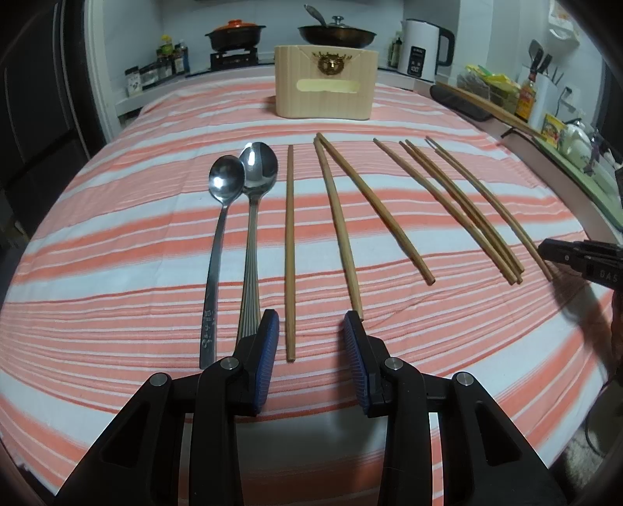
- far object the spot at pixel 146,120 vs the wooden utensil box located at 326,88: The spot at pixel 146,120
- far object the spot at pixel 463,433 vs the spot at pixel 489,242: The spot at pixel 489,242
- far object the spot at pixel 343,384 vs the spot at pixel 456,275: The spot at pixel 456,275
